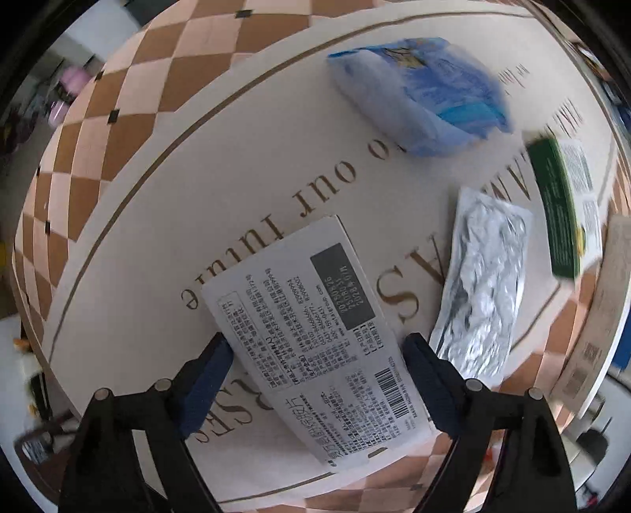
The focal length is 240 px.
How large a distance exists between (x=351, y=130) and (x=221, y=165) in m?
0.071

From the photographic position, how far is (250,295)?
10.0 cm

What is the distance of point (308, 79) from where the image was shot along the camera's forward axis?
0.109 meters

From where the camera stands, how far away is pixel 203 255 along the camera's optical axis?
0.119 m

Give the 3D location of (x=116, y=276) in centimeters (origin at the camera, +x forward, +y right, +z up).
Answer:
(12.1, -13.6, -0.5)

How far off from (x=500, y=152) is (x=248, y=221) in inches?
6.45

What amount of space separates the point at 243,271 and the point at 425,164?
10.8 centimetres

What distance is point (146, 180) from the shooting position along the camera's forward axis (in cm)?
11.5

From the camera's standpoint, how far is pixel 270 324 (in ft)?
0.331

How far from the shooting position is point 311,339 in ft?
0.332

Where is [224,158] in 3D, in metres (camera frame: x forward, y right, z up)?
(0.114, -0.051, 0.059)

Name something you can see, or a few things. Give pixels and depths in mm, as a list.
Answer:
- mat (157,252): 119 mm
- white printed box (311,339): 101 mm

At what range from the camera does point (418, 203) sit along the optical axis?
11.6 cm

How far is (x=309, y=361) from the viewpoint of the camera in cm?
10.3

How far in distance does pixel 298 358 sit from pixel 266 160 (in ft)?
0.322
